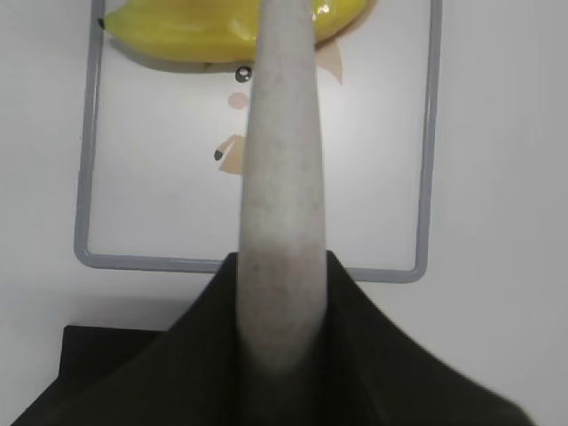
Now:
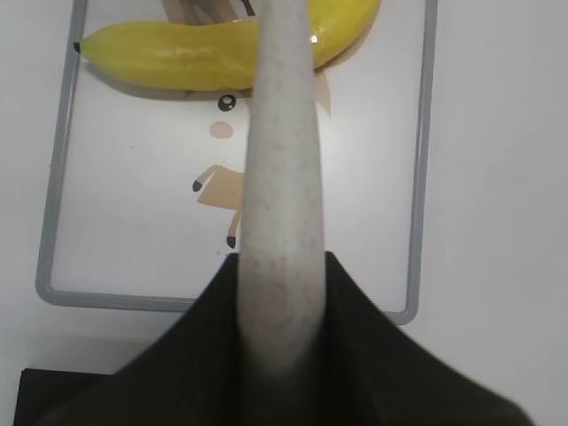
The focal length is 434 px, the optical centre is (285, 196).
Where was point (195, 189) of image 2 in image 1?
[217, 158]
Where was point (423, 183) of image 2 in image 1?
[433, 146]
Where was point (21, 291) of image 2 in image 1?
[61, 255]
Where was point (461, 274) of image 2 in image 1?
[470, 232]
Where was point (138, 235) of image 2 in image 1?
[165, 202]
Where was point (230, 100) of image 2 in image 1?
[246, 72]
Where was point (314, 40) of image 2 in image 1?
[325, 10]
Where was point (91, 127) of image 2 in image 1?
[117, 101]
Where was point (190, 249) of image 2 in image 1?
[214, 214]
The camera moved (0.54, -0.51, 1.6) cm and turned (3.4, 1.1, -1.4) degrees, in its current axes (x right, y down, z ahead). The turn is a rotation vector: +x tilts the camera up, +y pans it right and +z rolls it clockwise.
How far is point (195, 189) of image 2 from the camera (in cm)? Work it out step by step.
In image 1: (217, 158)
Lens distortion: small
With the camera's turn undone = (217, 158) rotated by (-3.4, -1.1, 1.4) degrees = (209, 182)
Disparity in x = 209 - 195 = 14 px
Pixels from centre = 209 - 285 = -76 px
Depth = (focal length * move right - pixels from centre * move ahead) / disparity = (434 * 0.54 - (-76) * 1.6) / 14 = (234.36 - (-121.6)) / 14 = 355.96 / 14 = 25.4 cm
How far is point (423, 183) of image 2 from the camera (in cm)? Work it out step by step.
In image 1: (433, 146)
Lens distortion: small
With the camera's turn undone = (433, 146) rotated by (-3.4, -1.1, 1.4) degrees = (424, 176)
Disparity in y = 176 - 183 = -7 px, too small to triangulate
Depth by eye: about 27.4 cm
